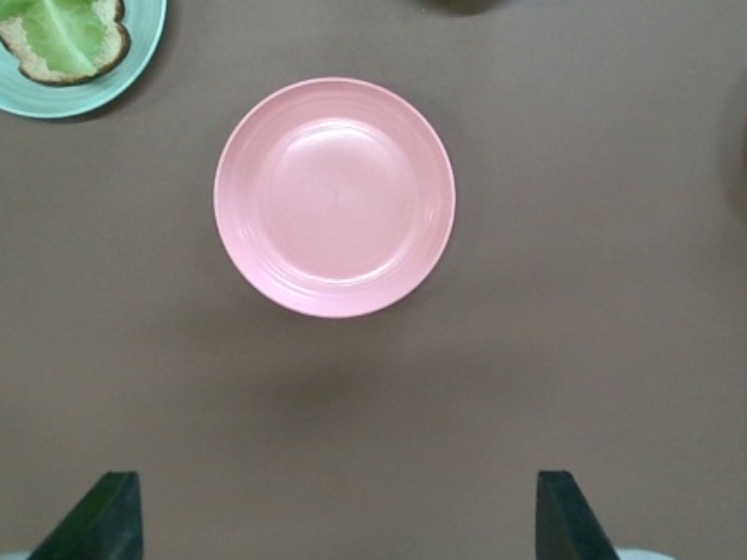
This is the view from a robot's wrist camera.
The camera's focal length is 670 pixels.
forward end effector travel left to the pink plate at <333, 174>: 41.6 centimetres
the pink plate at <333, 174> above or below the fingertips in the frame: Above
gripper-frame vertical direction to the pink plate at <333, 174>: Up
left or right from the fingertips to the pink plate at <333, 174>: Left
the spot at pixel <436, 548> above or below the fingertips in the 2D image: Below
